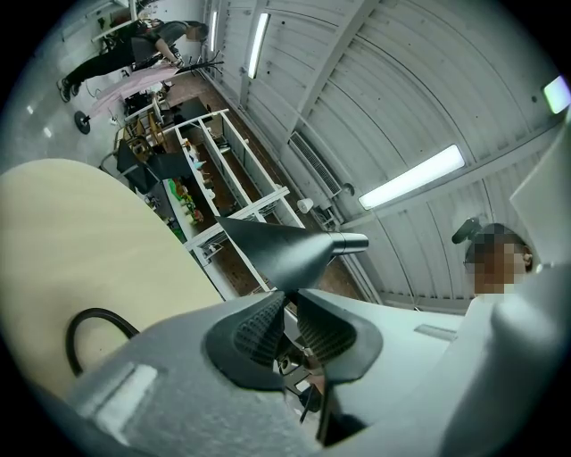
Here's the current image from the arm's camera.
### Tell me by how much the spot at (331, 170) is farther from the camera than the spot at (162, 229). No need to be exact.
About 1.6 meters

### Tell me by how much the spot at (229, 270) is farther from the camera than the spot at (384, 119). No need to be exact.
About 0.9 meters

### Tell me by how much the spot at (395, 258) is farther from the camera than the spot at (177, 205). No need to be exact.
About 0.4 meters

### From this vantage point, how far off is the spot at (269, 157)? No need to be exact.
About 2.7 meters

